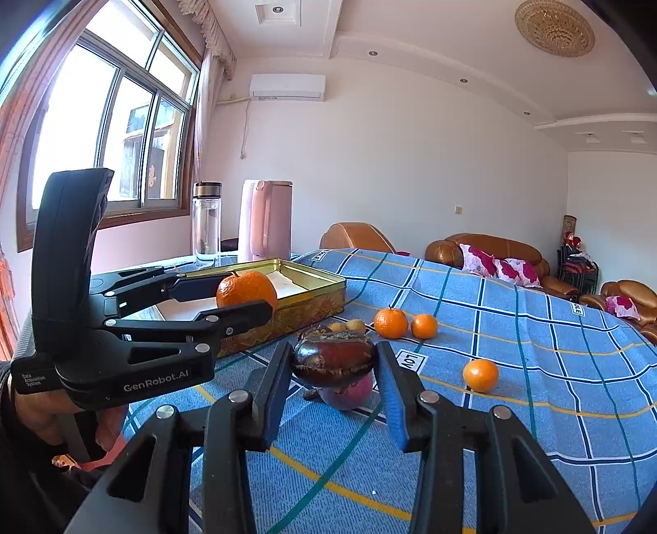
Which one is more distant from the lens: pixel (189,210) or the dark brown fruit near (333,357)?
Given pixel (189,210) and the dark brown fruit near (333,357), the farther one from the lens is pixel (189,210).

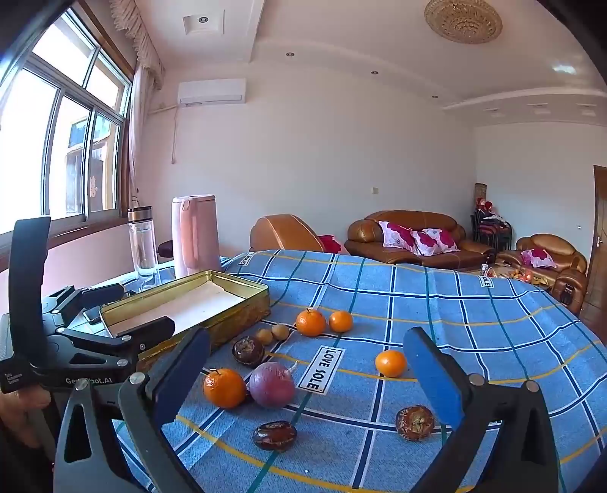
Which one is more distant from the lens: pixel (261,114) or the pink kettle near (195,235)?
Given pixel (261,114) and the pink kettle near (195,235), the farther one from the lens is pixel (261,114).

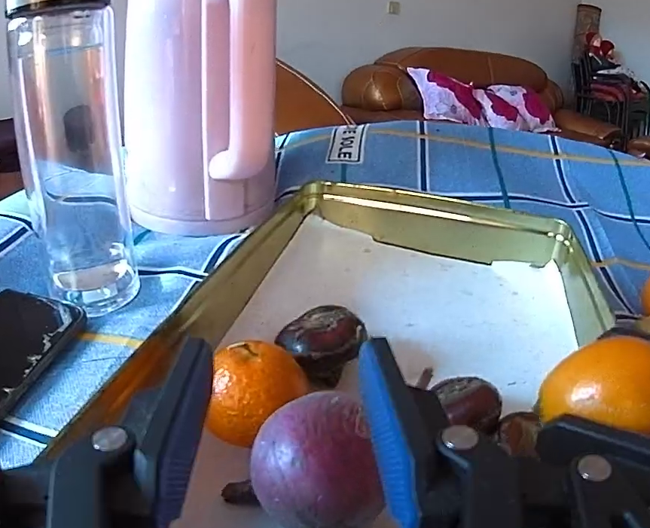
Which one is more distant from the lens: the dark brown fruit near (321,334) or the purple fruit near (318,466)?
Given the dark brown fruit near (321,334) and the purple fruit near (318,466), the farther one from the lens is the dark brown fruit.

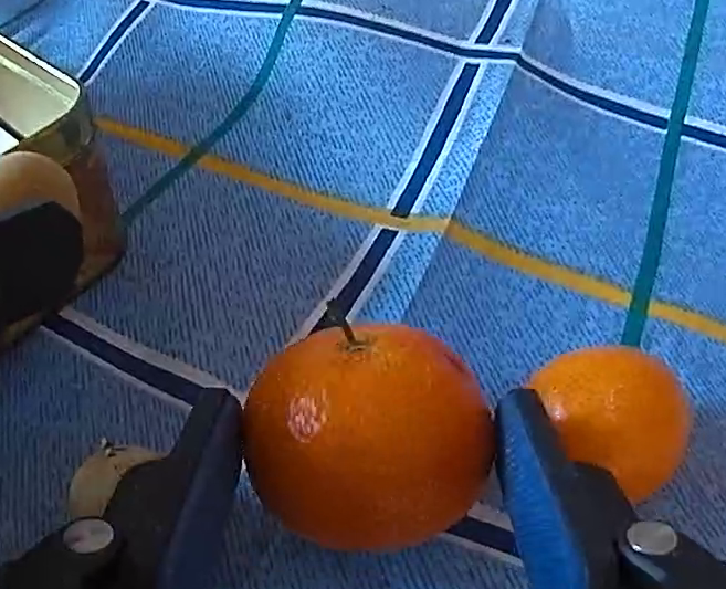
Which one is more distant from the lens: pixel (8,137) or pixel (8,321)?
Given pixel (8,137) and pixel (8,321), the farther one from the lens is pixel (8,137).

